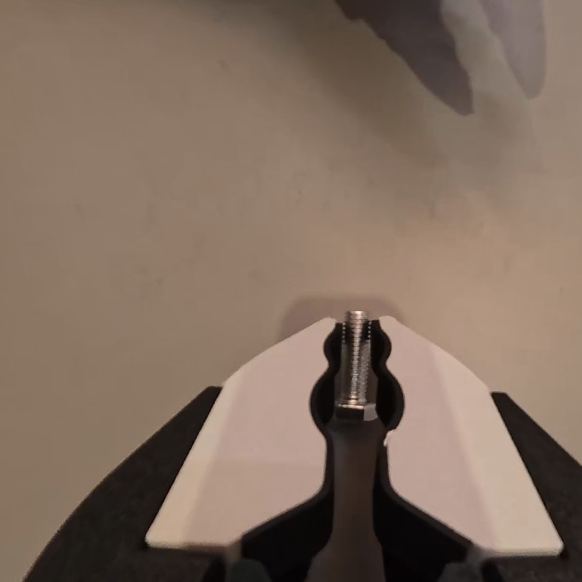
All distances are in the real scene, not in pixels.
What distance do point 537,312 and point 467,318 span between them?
28 millimetres

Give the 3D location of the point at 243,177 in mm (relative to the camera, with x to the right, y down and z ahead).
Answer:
(-18, -47, 195)

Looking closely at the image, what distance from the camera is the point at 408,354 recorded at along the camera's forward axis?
0.336 feet

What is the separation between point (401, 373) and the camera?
9.5 cm

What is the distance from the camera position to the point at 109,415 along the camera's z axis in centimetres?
16.0

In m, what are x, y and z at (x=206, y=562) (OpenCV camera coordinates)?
(-0.012, 0.040, 0.058)

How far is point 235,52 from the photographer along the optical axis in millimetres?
224

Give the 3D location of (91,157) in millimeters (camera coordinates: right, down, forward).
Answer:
(-84, -56, 210)

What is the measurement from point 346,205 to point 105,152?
11.0 cm

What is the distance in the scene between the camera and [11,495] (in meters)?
0.154

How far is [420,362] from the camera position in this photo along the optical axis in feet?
0.325

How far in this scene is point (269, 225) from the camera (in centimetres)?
18.3

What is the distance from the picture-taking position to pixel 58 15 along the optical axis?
0.248 meters

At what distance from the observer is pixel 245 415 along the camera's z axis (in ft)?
0.283

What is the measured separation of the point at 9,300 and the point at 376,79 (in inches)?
7.29
